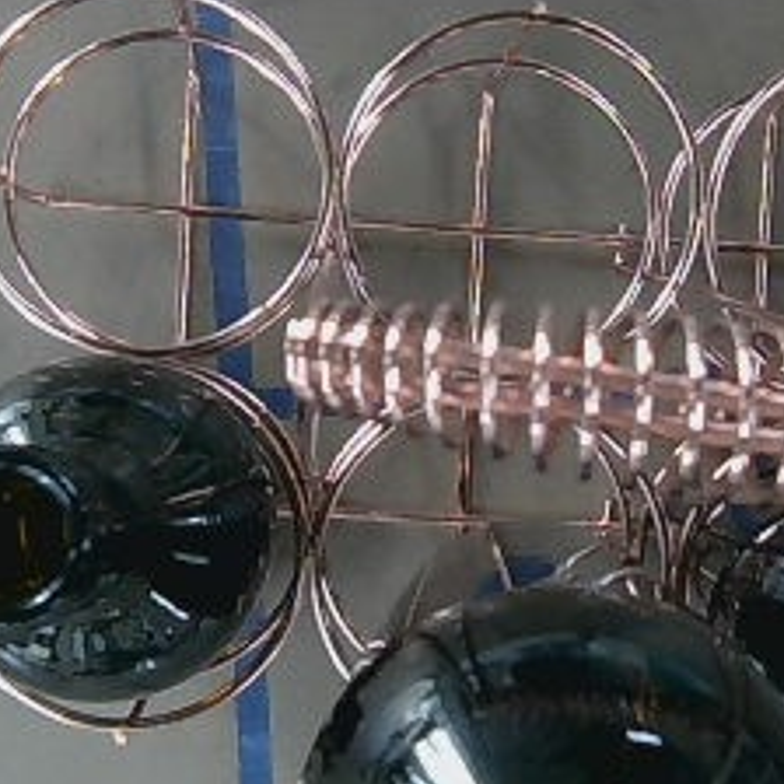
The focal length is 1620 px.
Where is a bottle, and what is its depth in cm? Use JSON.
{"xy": [96, 509], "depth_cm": 24.5}
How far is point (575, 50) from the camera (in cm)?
49.0
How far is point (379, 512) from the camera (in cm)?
49.1
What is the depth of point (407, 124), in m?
0.49
